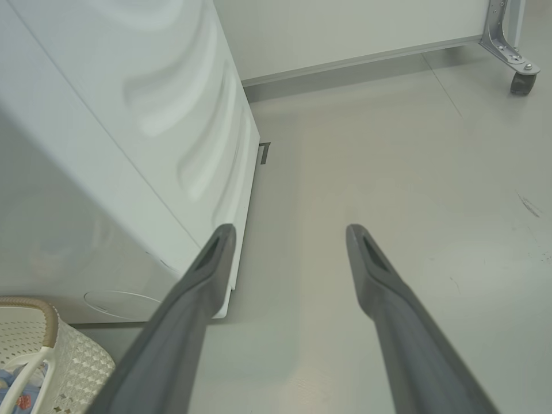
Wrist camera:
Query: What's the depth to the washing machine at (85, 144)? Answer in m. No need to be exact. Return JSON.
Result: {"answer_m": 0.20}
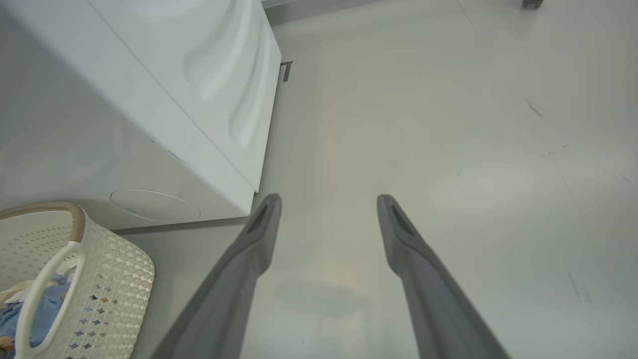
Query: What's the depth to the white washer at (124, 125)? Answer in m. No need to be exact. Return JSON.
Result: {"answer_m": 0.20}
